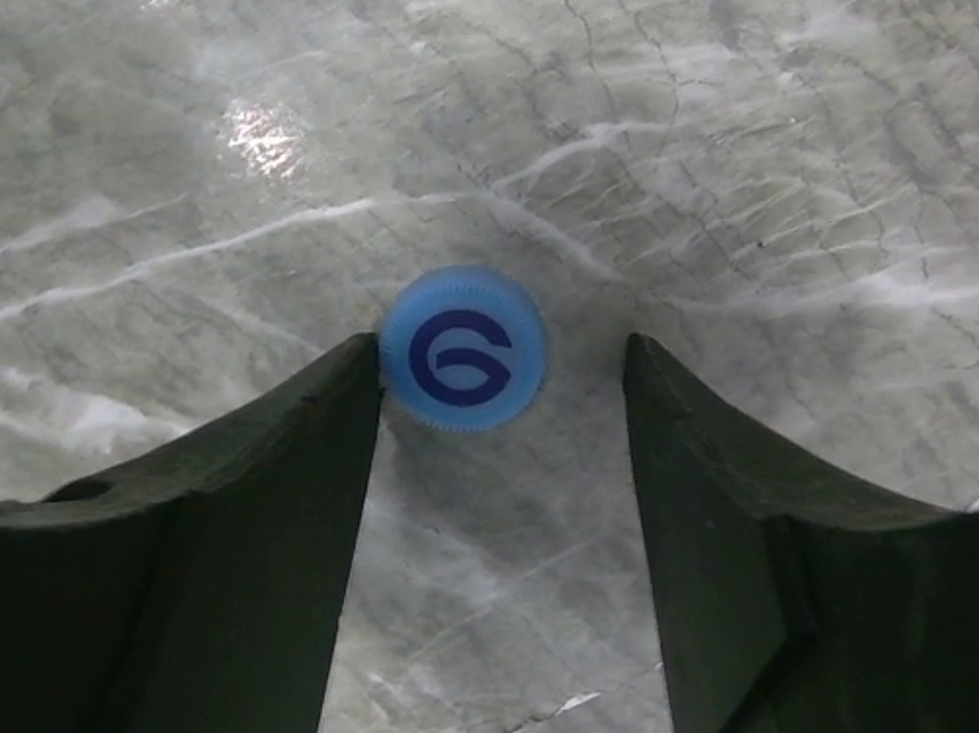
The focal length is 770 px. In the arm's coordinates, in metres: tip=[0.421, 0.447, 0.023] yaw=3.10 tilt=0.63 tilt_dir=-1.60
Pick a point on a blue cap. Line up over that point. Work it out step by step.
Blue cap: pixel (462, 348)
Going straight down, the gripper lands at: (499, 354)
Gap right in the image ≈ -0.006 m
Gap up in the image ≈ 0.003 m
Image right, in the arm's axes = (cos(yaw), sin(yaw)) = (cos(3.10), sin(3.10)) = (-0.999, 0.042)
Image up, in the arm's axes = (-sin(yaw), cos(yaw)) = (-0.042, -0.999)
Move = gap right × image right + gap up × image up = -0.006 × (-0.999, 0.042) + 0.003 × (-0.042, -0.999) = (0.006, -0.003) m
Goal = tip + move = (0.421, 0.447) + (0.006, -0.003) = (0.427, 0.444) m
Length of the move = √(0.006² + (-0.003)²) = 0.007 m
Lined up to begin with (within 0.02 m)? 0.007 < 0.02, so yes
